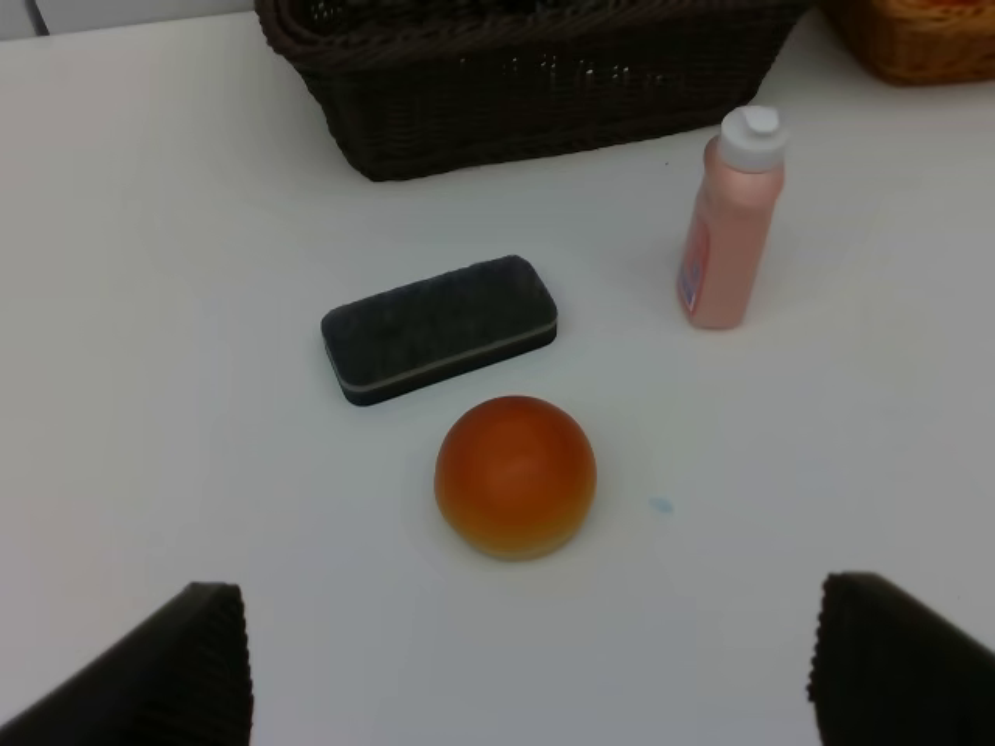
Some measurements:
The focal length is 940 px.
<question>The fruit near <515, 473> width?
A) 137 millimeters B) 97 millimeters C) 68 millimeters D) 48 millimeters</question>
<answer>C</answer>
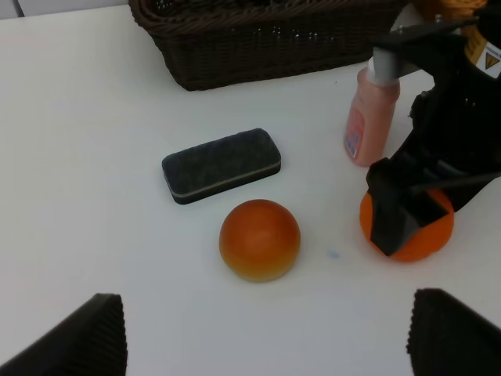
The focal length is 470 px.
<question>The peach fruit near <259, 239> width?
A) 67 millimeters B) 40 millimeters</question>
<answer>A</answer>
